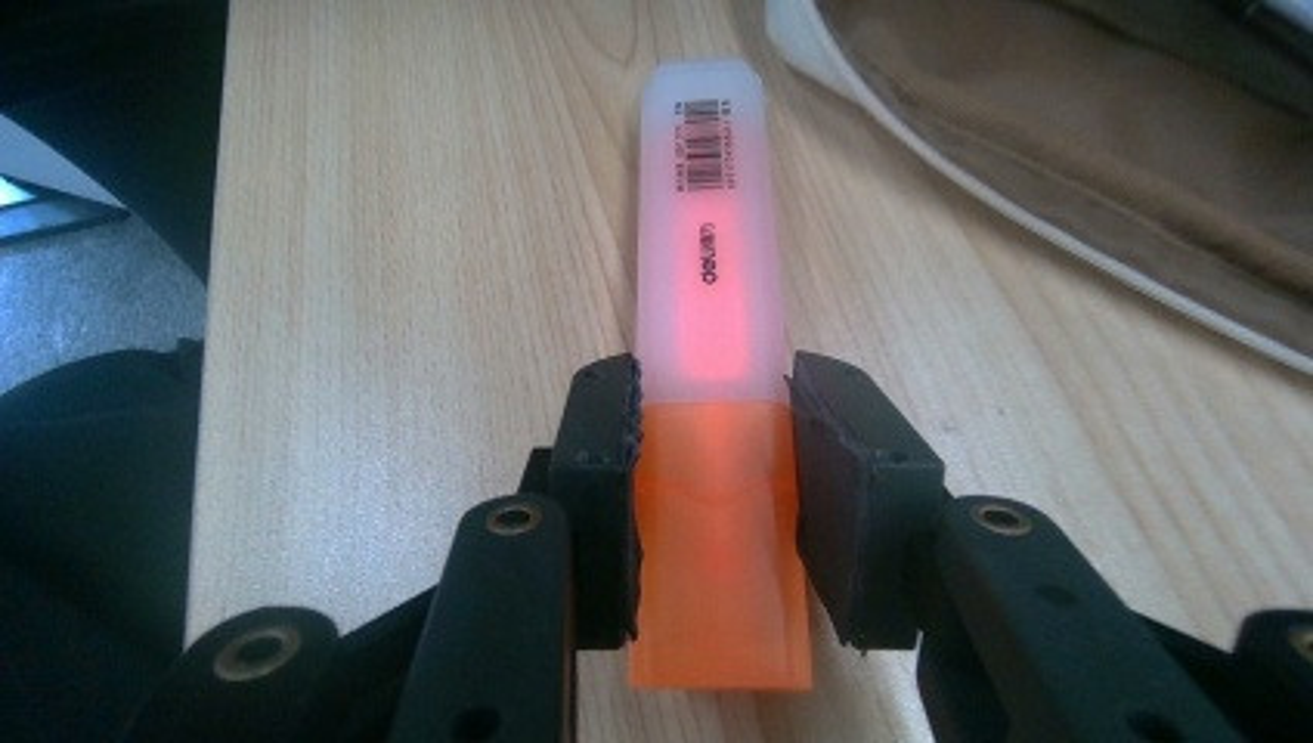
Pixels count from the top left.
distance camera to the orange highlighter: 7.5 centimetres
the orange highlighter physical width: 1.9 centimetres
